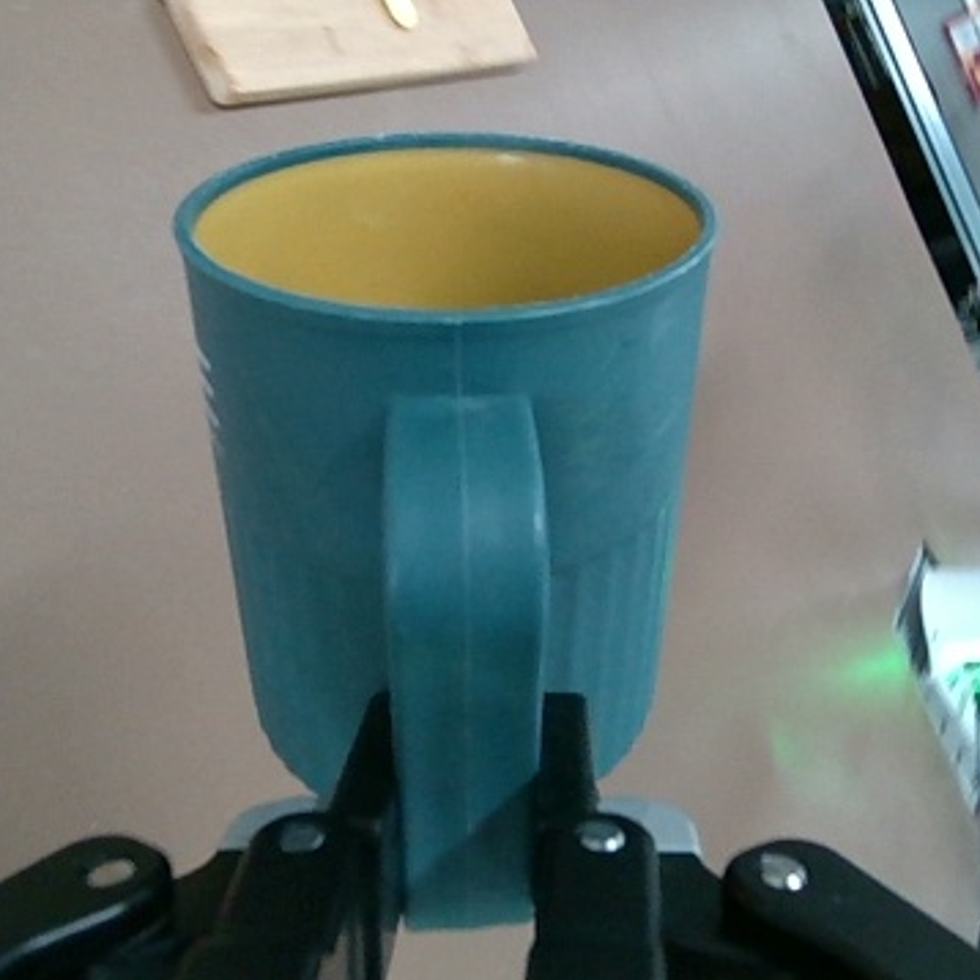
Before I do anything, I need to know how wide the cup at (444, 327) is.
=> 6.6 cm.
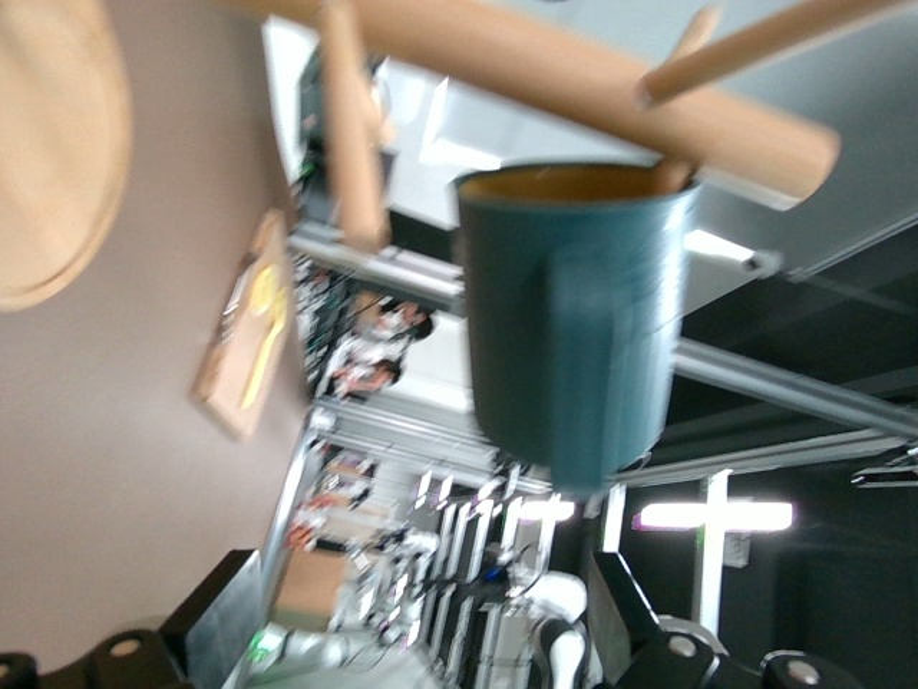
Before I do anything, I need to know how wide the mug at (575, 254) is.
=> 7.0 cm.
